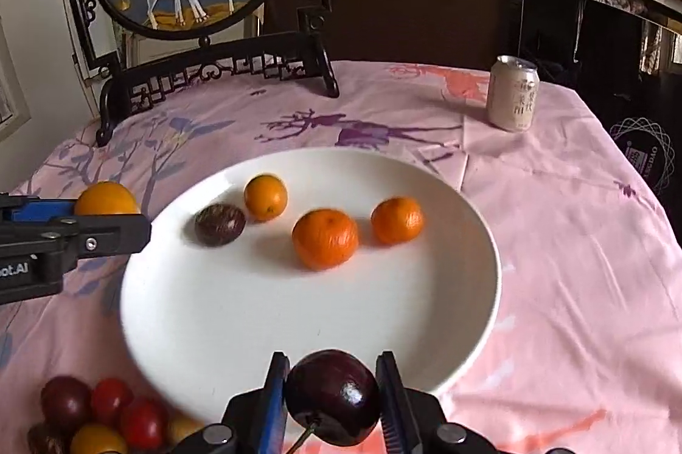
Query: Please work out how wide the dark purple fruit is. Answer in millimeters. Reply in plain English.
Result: Looks like 42 millimeters.
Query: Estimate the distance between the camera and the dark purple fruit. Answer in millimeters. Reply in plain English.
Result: Roughly 276 millimeters from the viewpoint.
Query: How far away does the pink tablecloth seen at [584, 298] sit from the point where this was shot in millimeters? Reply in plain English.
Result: I'd estimate 232 millimeters.
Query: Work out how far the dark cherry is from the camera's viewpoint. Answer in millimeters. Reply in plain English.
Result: It's 100 millimeters away.
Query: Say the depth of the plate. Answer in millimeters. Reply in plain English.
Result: Somewhere near 238 millimeters.
